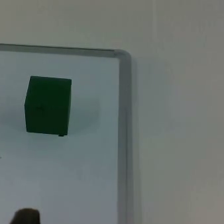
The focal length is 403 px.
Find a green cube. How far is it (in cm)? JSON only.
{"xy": [49, 105], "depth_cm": 44.8}
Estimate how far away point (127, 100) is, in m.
0.525
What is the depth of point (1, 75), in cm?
55.8
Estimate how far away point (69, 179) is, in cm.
44.3
